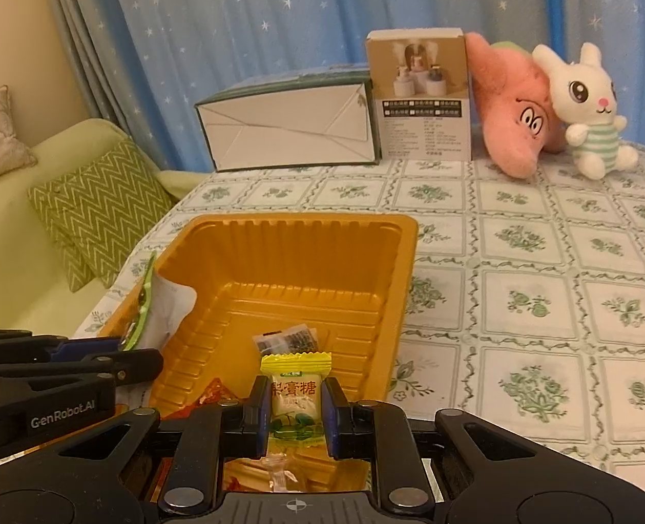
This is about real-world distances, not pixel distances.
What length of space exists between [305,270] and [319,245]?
0.029 metres

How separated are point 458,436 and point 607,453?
7.89 inches

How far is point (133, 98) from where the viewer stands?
1.173 m

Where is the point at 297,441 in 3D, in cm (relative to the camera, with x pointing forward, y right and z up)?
(12.9, -0.8, -6.5)

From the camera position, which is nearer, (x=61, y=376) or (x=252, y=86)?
(x=61, y=376)

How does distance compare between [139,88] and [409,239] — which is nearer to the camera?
[409,239]

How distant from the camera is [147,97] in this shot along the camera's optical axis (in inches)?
47.00

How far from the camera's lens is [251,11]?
79.6 cm

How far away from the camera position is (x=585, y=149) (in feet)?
1.332

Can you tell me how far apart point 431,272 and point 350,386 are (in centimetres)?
13.6

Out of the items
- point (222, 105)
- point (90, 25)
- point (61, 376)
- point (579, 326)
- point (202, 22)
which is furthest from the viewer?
point (90, 25)

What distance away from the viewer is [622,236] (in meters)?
0.325

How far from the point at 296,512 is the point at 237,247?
1.043ft

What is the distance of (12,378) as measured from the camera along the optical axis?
0.106m

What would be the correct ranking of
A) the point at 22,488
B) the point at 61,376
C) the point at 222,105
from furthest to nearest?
1. the point at 222,105
2. the point at 61,376
3. the point at 22,488

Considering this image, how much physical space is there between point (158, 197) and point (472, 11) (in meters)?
1.042

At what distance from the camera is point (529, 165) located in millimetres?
416

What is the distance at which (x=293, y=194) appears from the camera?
502mm

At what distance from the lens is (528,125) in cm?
44.4

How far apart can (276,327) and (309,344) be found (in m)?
0.056

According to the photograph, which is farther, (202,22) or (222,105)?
(202,22)

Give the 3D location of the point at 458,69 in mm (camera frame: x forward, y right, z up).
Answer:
(436, 180, 254)

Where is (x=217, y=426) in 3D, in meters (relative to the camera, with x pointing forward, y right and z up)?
(0.078, -0.023, -0.037)
